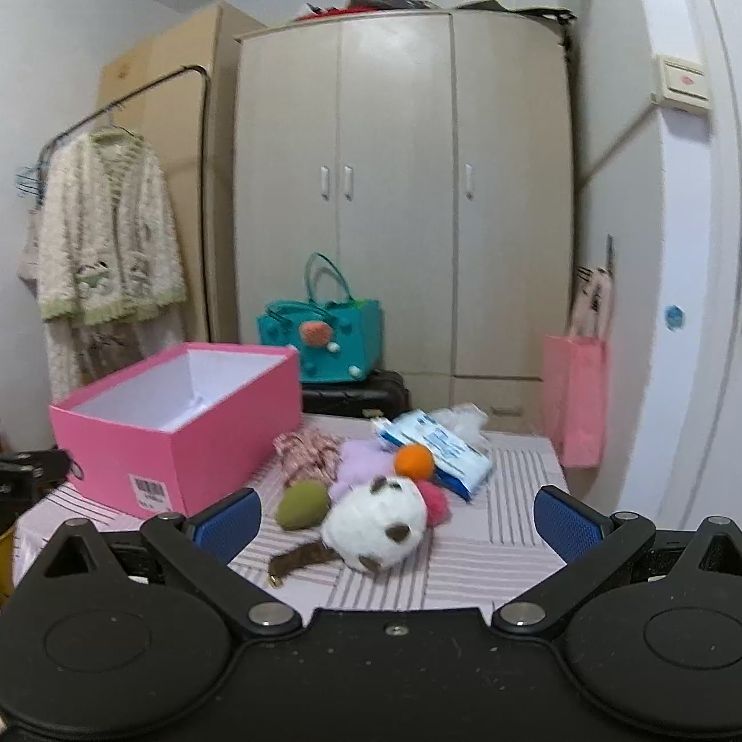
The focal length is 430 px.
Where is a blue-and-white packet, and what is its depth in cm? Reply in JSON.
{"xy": [463, 470], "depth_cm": 44.3}
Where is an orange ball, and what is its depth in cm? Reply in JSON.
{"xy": [412, 459], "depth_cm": 40.7}
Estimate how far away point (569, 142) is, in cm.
99.6
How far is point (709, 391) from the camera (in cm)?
55.1
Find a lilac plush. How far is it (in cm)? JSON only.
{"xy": [365, 459], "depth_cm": 44.4}
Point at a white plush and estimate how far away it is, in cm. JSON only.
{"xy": [365, 527], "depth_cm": 30.3}
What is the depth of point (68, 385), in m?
1.028
